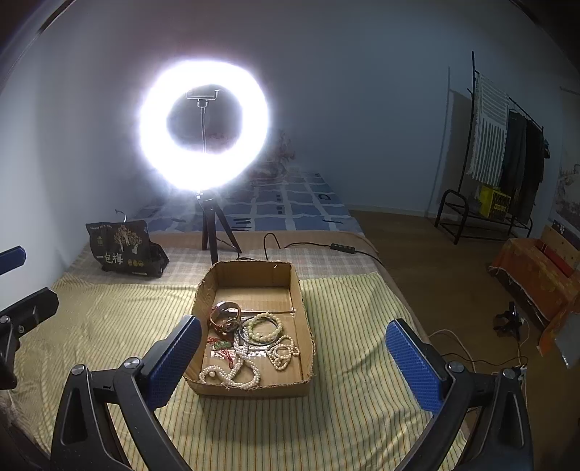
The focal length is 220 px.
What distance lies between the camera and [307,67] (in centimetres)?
124.8

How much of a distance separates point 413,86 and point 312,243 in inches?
70.62

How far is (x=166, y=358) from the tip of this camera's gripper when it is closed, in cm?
7.7

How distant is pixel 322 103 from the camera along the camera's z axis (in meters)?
1.419

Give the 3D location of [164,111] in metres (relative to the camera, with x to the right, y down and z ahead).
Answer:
(-0.268, -0.295, 0.341)

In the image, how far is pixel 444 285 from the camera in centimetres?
104.3

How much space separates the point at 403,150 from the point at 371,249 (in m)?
1.476

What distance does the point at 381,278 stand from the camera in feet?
1.662

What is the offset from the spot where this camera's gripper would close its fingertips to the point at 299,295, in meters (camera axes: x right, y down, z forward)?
(0.012, 0.038, 0.252)

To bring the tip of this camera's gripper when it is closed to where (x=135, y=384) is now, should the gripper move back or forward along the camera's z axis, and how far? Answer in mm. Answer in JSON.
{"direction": "back", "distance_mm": 76}

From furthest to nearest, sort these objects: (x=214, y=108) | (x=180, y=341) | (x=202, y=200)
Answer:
(x=202, y=200) → (x=214, y=108) → (x=180, y=341)

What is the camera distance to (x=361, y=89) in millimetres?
1348

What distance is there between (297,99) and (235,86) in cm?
135.4

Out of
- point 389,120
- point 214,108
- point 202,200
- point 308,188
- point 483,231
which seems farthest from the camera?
point 483,231

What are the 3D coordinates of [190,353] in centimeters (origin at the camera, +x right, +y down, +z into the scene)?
(-4.9, 4.9, 9.2)

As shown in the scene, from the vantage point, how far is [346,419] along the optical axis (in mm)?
238

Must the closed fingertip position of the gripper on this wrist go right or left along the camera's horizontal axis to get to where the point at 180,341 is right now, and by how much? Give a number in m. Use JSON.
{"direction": "left", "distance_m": 0.051}

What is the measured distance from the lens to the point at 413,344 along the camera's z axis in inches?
3.21

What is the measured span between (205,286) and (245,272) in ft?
0.303

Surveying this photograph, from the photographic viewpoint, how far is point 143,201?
953mm

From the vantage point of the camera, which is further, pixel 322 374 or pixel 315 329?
pixel 315 329

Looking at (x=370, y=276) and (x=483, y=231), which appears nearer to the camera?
(x=370, y=276)

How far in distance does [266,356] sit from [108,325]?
1.120 feet

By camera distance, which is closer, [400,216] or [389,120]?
[389,120]

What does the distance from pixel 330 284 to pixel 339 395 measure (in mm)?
257

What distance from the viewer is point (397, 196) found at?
1855mm

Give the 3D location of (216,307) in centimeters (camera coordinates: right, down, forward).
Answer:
(-13.7, 10.1, 38.3)
